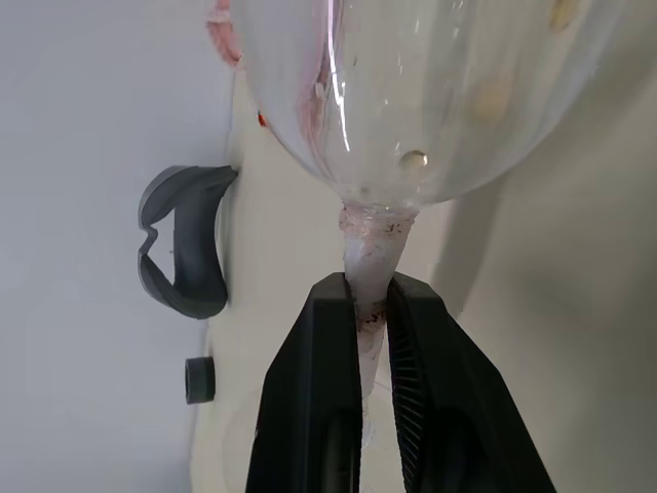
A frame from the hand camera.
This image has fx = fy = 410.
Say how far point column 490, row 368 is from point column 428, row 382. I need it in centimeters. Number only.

1.2

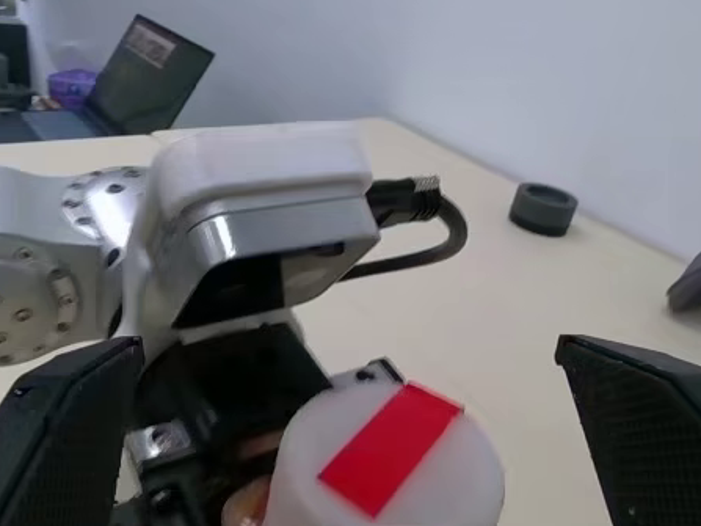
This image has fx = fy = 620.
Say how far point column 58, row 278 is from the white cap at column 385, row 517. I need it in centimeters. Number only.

12.8

